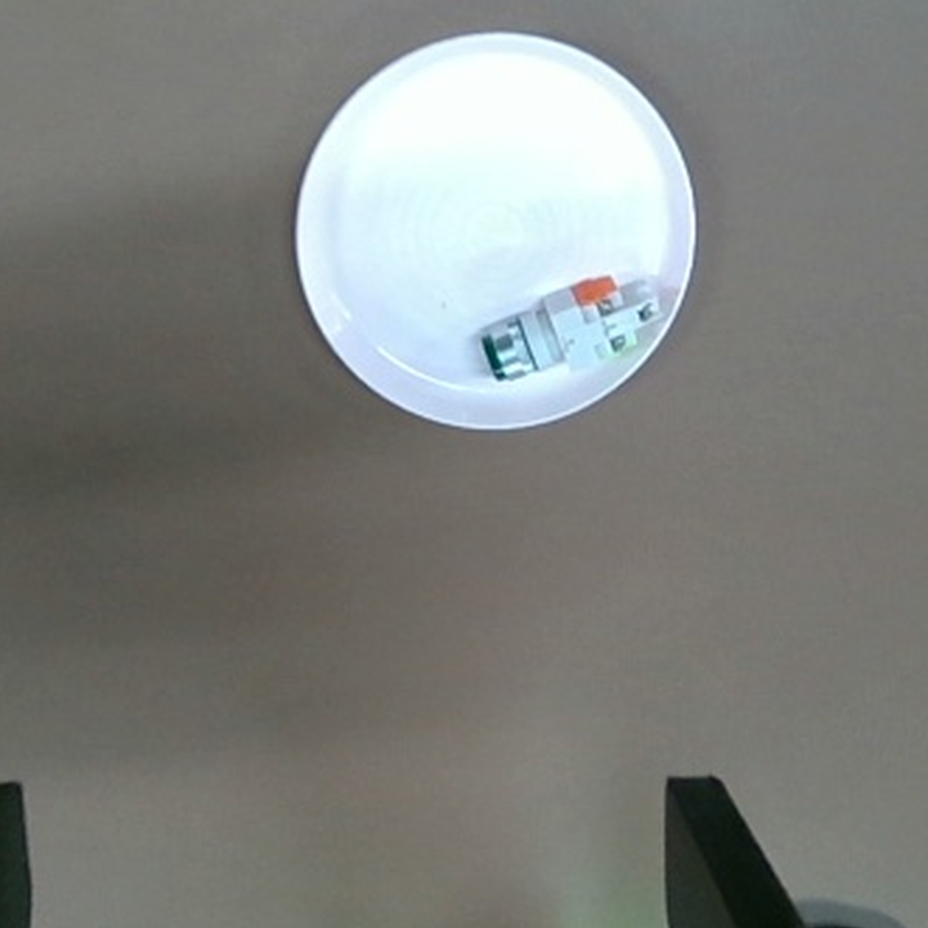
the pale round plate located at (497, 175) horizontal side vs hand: right
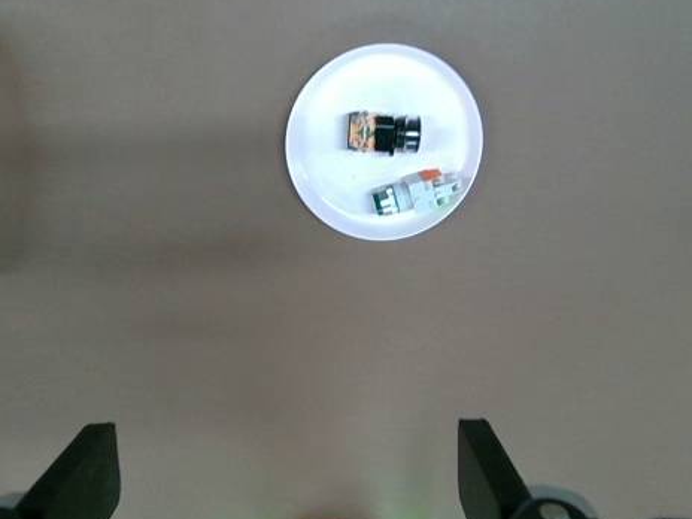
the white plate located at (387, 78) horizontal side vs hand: right
